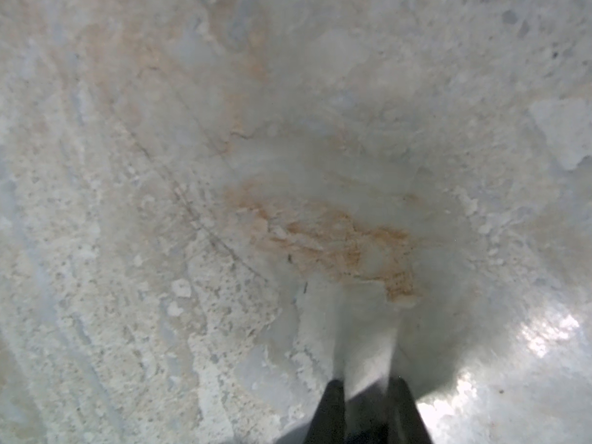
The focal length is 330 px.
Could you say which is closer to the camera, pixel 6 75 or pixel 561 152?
pixel 561 152

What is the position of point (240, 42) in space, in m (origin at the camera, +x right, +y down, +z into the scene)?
(-0.013, -0.042, 0.084)

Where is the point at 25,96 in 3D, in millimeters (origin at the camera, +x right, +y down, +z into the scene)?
(-73, -33, 106)

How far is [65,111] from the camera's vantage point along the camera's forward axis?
0.339 feet

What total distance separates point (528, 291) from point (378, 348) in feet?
0.140

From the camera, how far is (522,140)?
0.068m

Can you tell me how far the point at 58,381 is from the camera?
129mm

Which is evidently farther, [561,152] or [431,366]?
[431,366]

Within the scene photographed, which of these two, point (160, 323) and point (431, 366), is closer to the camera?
point (431, 366)

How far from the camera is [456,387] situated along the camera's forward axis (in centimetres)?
8.7

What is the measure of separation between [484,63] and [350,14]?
3.3 cm

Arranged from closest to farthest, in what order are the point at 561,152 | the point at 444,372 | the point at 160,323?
the point at 561,152
the point at 444,372
the point at 160,323

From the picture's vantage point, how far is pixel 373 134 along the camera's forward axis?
0.079 meters

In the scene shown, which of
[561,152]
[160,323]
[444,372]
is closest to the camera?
[561,152]

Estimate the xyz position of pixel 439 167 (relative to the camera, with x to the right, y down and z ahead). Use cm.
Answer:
(3.5, -1.3, 7.5)

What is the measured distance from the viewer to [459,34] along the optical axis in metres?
0.068

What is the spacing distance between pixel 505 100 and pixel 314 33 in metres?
0.047

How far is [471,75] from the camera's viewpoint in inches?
2.71

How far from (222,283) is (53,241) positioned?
5.4 centimetres

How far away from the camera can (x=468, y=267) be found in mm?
78

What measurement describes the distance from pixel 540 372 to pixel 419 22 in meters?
0.090

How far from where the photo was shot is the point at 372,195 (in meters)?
0.082

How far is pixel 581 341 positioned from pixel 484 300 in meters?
0.027
